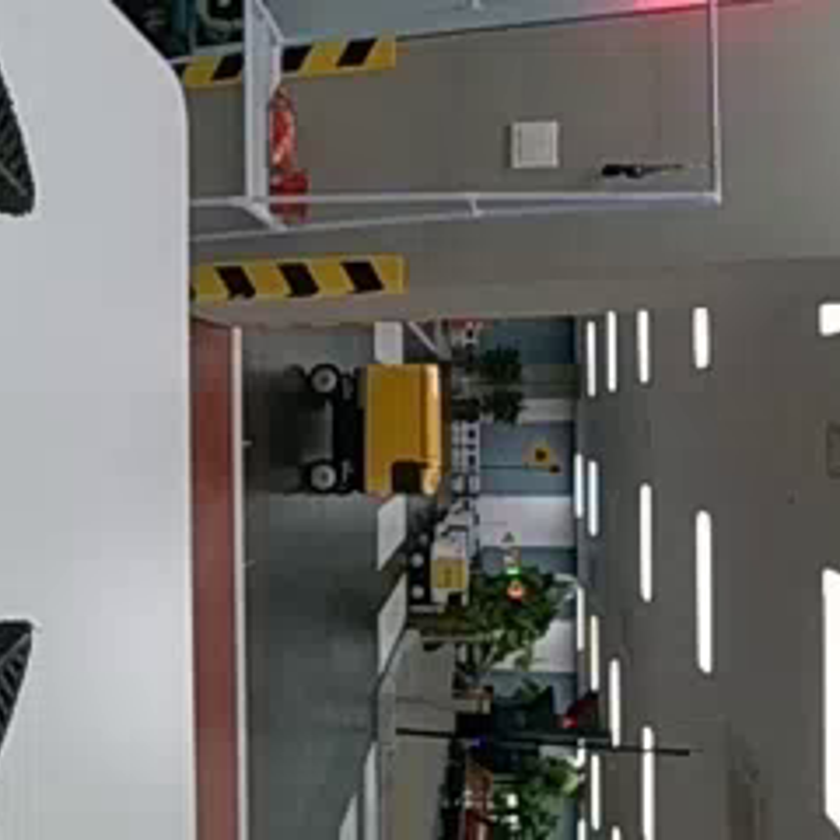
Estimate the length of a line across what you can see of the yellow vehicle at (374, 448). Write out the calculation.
Actual size ≈ 71.5 cm
Opposite edges: (374, 365), (374, 495)
Size in pixels = 495 − 365 = 130 px
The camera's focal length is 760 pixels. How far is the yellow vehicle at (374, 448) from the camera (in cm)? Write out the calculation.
Distance from the camera = focal length × actual size / size in pixels = 760 × 71.5 / 130 = 418.0 cm
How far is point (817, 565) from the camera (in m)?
3.957
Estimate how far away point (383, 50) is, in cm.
212.4
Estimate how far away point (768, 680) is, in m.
4.723
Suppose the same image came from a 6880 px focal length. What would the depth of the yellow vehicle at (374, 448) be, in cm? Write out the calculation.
Distance from the camera = focal length × actual size / size in pixels = 6880 × 71.5 / 130 = 3784.0 cm
